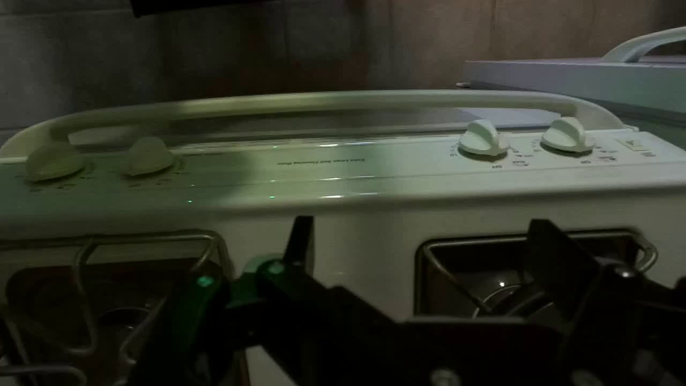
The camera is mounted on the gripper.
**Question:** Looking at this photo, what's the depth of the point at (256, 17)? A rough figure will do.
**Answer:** roughly 40 inches

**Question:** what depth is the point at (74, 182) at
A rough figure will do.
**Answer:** roughly 15 inches

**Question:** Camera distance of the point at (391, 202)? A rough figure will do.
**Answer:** roughly 14 inches

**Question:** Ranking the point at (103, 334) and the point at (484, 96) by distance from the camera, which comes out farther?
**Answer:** the point at (484, 96)

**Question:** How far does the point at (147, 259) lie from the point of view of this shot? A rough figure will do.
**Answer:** roughly 14 inches

